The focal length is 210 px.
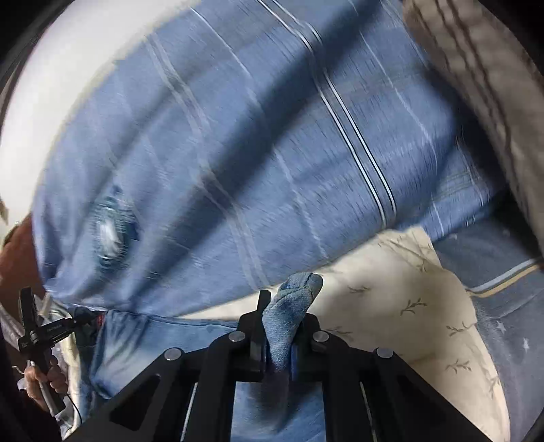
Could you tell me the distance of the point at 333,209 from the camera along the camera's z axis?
181 mm

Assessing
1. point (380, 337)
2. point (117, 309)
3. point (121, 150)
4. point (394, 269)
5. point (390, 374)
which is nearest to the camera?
point (390, 374)

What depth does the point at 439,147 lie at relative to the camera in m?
0.142

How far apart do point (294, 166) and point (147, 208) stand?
0.612 feet

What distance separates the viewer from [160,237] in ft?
0.727

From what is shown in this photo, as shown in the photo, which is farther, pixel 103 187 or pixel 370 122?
pixel 103 187

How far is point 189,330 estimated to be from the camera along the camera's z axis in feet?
0.747

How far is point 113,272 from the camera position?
0.925 feet

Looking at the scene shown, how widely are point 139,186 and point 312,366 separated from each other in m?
0.276

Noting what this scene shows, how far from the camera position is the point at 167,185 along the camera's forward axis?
0.203 m

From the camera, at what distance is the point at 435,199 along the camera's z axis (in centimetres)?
17.1

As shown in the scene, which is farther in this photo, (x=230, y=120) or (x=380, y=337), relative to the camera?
(x=230, y=120)

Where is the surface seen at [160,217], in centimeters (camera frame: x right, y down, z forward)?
(-13.1, -2.5, 21.2)

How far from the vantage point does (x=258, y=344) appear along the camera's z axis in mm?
76

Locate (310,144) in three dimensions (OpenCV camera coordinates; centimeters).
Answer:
(3.2, -8.8, 17.7)

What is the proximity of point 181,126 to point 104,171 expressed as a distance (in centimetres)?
16.5

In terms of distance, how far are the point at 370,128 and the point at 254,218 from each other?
0.469 ft

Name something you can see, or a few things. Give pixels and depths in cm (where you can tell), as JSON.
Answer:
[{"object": "grey striped cloth", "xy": [476, 68]}, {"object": "cream leaf-print cloth", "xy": [408, 306], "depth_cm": 12.4}, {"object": "blue star-print cloth", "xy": [510, 322]}, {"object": "jeans", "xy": [292, 299]}]
